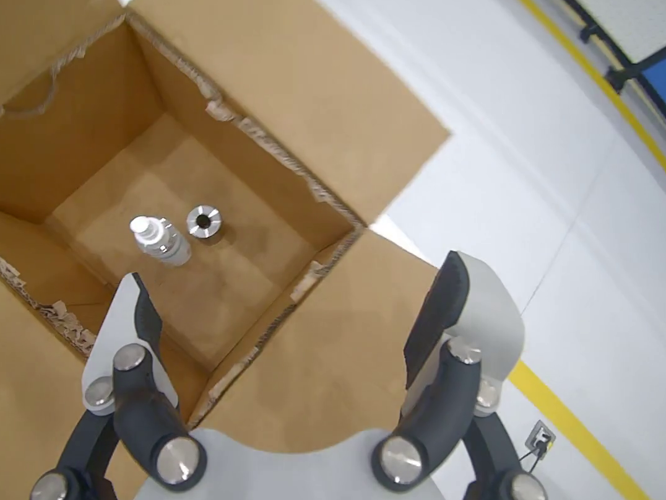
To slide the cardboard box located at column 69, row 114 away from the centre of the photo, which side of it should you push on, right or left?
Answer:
right
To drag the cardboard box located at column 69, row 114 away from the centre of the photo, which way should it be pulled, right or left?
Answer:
left
